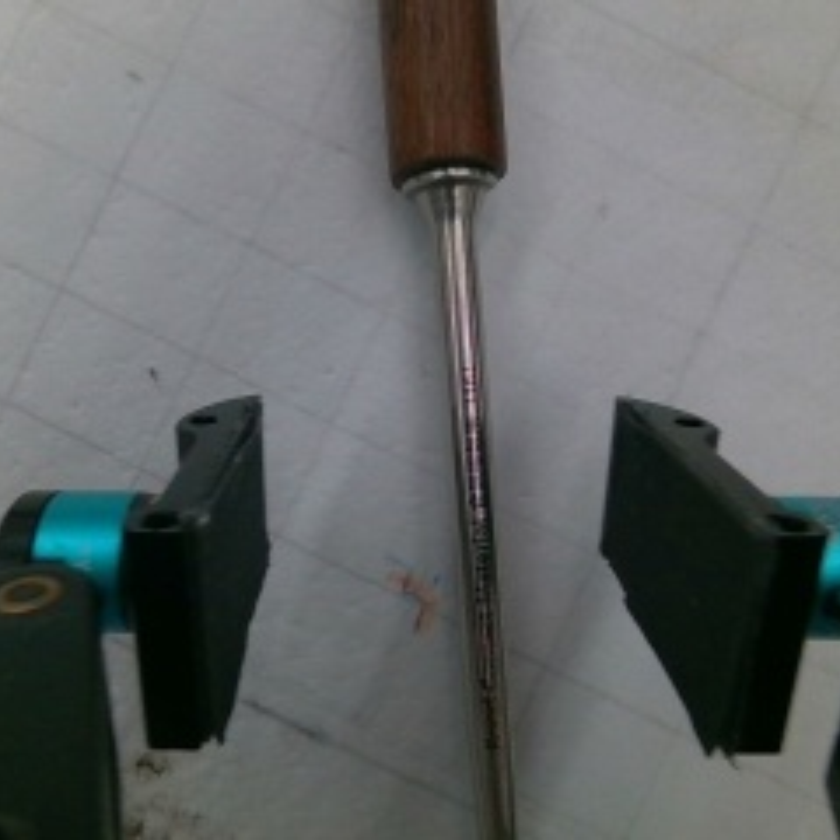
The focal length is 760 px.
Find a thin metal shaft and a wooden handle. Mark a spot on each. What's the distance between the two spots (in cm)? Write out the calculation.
Thin metal shaft: at (449, 190), depth: about 11.0 cm
Wooden handle: at (449, 75), depth: about 10.6 cm
Difference in the image plane: about 1.5 cm
Depth difference = 11.0 - 10.6 = 0.4 cm
Straight-line distance = sqrt(difference in the image plane^2 + depth difference^2) = sqrt(1.5^2 + 0.4^2) = 1.6 cm
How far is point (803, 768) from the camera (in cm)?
12.4
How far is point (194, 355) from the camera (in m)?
0.12
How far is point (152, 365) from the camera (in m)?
0.12
